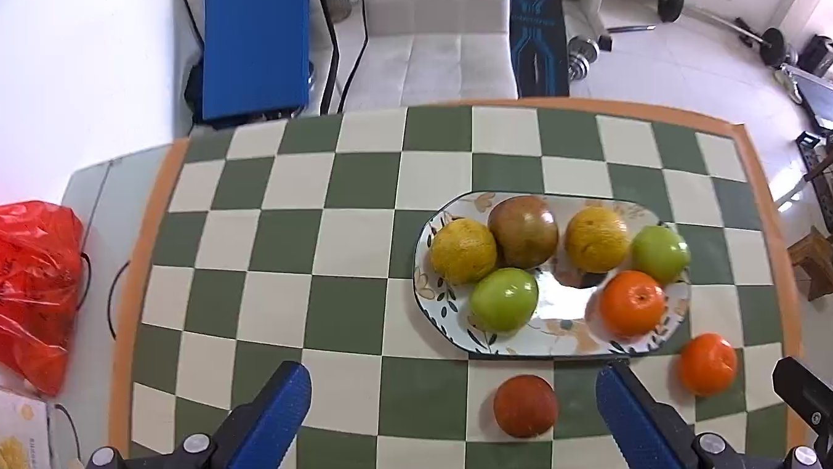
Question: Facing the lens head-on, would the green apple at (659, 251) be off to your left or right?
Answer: Left.

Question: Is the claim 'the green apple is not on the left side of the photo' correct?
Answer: Yes.

